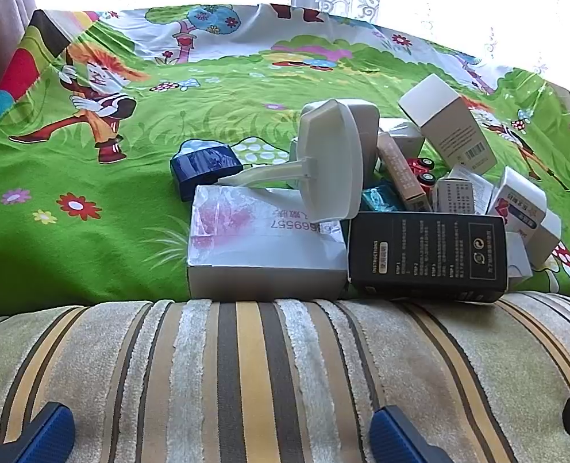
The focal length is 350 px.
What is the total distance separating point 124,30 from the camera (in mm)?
510

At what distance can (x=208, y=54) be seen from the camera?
0.536 metres

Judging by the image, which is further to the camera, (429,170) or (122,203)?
(429,170)

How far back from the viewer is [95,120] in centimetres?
33.6

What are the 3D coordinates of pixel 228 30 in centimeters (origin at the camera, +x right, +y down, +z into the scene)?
(-8.4, -38.2, 58.5)

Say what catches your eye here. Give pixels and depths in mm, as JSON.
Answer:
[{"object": "white round stand", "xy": [329, 159], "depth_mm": 197}, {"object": "striped cushion", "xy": [228, 424], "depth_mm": 98}, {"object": "white flat box", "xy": [263, 257], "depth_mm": 187}, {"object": "black DORMI box", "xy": [427, 257], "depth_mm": 165}, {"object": "green cartoon cloth", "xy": [91, 182], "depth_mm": 263}]

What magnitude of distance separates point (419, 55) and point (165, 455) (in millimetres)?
797

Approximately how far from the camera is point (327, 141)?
199 millimetres

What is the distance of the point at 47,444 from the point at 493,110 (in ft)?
2.477

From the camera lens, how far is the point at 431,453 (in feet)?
0.250

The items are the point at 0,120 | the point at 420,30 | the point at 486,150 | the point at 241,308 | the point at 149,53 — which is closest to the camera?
the point at 241,308

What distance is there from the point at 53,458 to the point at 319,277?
150 millimetres

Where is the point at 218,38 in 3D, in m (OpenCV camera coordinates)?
(-0.102, -0.357, 0.570)

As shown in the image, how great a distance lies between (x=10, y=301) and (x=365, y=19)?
807 mm

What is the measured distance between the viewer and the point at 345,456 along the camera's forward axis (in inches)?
3.69

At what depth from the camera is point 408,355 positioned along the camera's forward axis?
5.13 inches

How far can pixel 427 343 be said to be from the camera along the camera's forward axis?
13.8cm

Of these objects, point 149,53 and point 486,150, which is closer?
point 486,150
